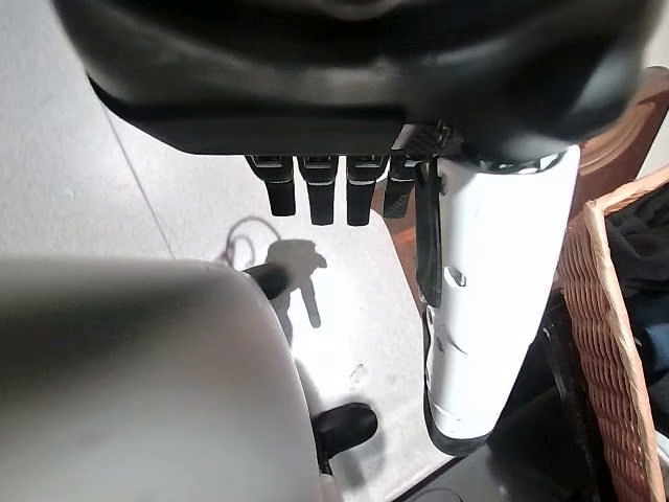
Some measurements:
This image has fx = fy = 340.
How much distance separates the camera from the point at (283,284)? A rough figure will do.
~0.61 m
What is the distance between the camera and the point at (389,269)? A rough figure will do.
~0.65 m
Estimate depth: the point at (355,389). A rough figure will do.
~0.64 m
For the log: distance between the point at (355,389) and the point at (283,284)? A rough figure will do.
~0.24 m
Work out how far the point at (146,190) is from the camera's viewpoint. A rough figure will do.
~0.57 m
